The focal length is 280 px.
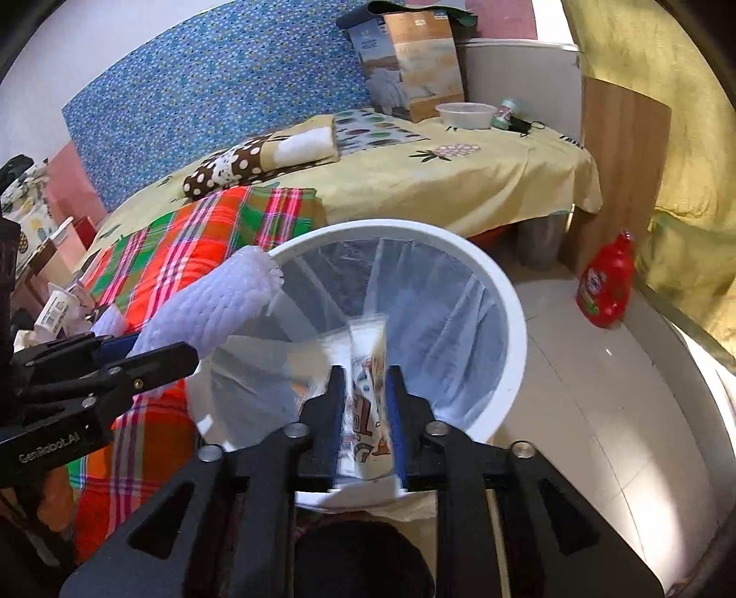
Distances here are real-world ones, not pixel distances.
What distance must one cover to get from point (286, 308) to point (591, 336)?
86.6 cm

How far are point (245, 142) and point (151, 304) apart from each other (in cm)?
71.0

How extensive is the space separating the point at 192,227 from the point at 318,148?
441mm

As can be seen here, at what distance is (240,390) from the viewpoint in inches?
8.24

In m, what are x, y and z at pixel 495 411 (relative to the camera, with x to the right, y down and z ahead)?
(0.067, 0.053, 0.123)

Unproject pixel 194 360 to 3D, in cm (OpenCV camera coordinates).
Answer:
(-8.8, 2.9, 13.1)

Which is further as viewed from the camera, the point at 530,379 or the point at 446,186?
the point at 530,379

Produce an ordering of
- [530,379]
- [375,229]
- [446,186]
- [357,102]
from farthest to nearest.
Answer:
[357,102] → [530,379] → [446,186] → [375,229]

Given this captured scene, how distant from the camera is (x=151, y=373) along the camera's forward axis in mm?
107

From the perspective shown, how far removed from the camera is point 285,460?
2.51 inches

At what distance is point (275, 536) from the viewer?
4.1cm

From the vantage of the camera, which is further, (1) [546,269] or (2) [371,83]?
(2) [371,83]

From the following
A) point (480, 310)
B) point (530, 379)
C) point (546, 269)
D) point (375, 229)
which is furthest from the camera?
point (546, 269)

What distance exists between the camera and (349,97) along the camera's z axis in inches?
45.61

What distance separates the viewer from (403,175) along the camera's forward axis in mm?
544

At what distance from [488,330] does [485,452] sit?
14.6 centimetres

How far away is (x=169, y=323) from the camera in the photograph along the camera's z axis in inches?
5.02

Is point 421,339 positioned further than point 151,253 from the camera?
No

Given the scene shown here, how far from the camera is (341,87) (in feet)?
3.645

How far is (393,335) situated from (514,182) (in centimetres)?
51.8

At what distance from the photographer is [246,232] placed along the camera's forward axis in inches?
16.28

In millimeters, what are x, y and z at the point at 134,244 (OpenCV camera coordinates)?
(-397, -108, 373)

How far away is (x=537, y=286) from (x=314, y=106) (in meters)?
1.292
